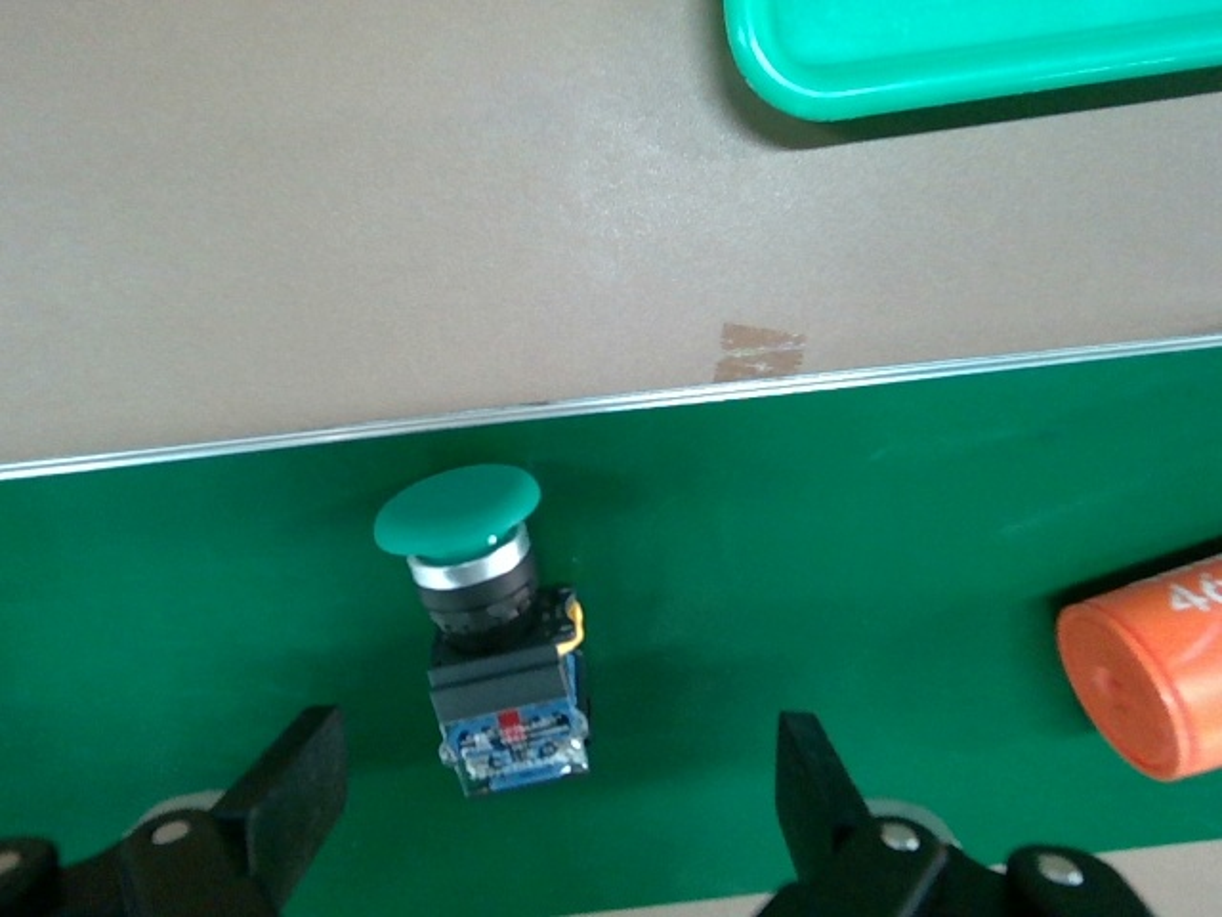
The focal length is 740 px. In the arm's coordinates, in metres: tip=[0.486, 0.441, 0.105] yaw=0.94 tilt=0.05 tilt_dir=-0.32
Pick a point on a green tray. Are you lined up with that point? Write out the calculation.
Green tray: pixel (821, 58)
Where the gripper would land: (568, 715)
Error right in the image ≈ 0.082 m
Error up in the image ≈ 0.174 m
Image right, in the arm's axes = (cos(yaw), sin(yaw)) = (cos(0.94), sin(0.94)) = (0.590, 0.808)
Image up, in the arm's axes = (-sin(yaw), cos(yaw)) = (-0.808, 0.590)
Move = error right × image right + error up × image up = 0.082 × (0.590, 0.808) + 0.174 × (-0.808, 0.590) = (-0.092, 0.169) m
New position = tip + move = (0.486, 0.441) + (-0.092, 0.169) = (0.394, 0.610) m
Length of the move = √((-0.092)² + 0.169²) = 0.192 m
Lined up (within 0.02 m)? 0.192 ≥ 0.02, so no
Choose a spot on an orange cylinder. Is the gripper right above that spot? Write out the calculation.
Orange cylinder: pixel (1138, 644)
Where the gripper would land: (568, 715)
Error right in the image ≈ 0.136 m
Error up in the image ≈ 0.012 m
Image right, in the arm's axes = (cos(yaw), sin(yaw)) = (cos(0.94), sin(0.94)) = (0.590, 0.808)
Image up, in the arm's axes = (-sin(yaw), cos(yaw)) = (-0.808, 0.590)
Move = error right × image right + error up × image up = 0.136 × (0.590, 0.808) + 0.012 × (-0.808, 0.590) = (0.071, 0.117) m
New position = tip + move = (0.486, 0.441) + (0.071, 0.117) = (0.557, 0.558) m
Length of the move = √(0.071² + 0.117²) = 0.137 m
Lined up (within 0.02 m)? 0.137 ≥ 0.02, so no
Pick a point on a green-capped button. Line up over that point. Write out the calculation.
Green-capped button: pixel (455, 514)
Where the gripper would land: (568, 715)
Error right in the image ≈ -0.026 m
Error up in the image ≈ 0.046 m
Image right, in the arm's axes = (cos(yaw), sin(yaw)) = (cos(0.94), sin(0.94)) = (0.590, 0.808)
Image up, in the arm's axes = (-sin(yaw), cos(yaw)) = (-0.808, 0.590)
Move = error right × image right + error up × image up = -0.026 × (0.590, 0.808) + 0.046 × (-0.808, 0.590) = (-0.053, 0.006) m
New position = tip + move = (0.486, 0.441) + (-0.053, 0.006) = (0.433, 0.447) m
Length of the move = √((-0.053)² + 0.006²) = 0.053 m
Lined up to begin with (within 0.02 m)? 0.053 ≥ 0.02, so no
